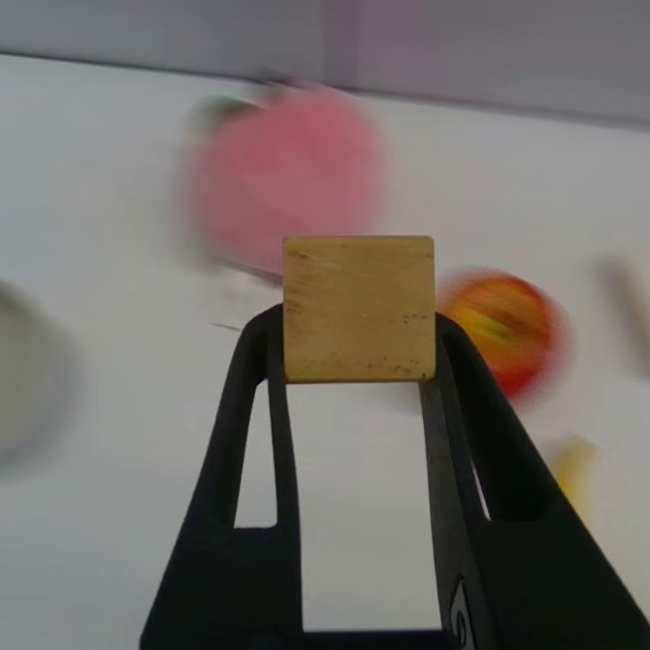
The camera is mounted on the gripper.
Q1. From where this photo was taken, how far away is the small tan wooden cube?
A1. About 4.4 inches

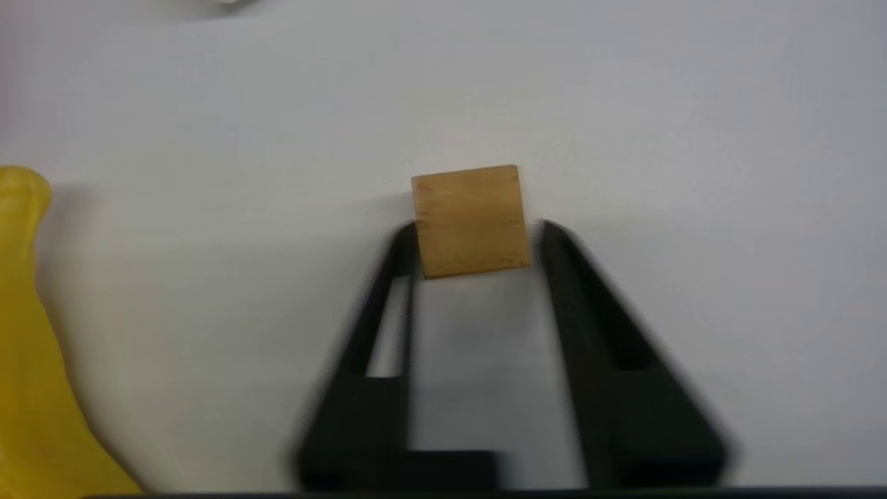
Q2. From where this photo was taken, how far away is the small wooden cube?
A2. About 4.6 inches

